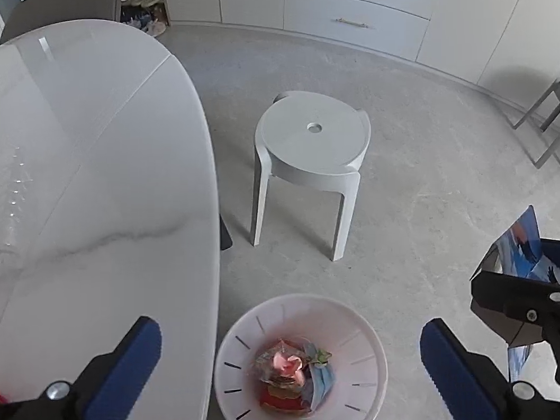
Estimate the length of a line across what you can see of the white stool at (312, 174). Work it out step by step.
Physical size ≈ 24.7 cm
Endpoints: (254, 163), (359, 183)
Size in pixels = √((359 - 254)² + (183 - 163)²) = 107 px
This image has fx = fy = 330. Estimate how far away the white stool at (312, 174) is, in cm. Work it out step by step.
Depth = focal length × physical size / size in pixels = 330 × 24.7 / 107 = 76.2 cm
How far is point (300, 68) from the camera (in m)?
1.533
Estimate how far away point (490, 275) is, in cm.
12.4
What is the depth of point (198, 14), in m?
1.643
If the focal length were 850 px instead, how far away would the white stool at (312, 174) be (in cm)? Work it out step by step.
Depth = focal length × physical size / size in pixels = 850 × 24.7 / 107 = 196.2 cm
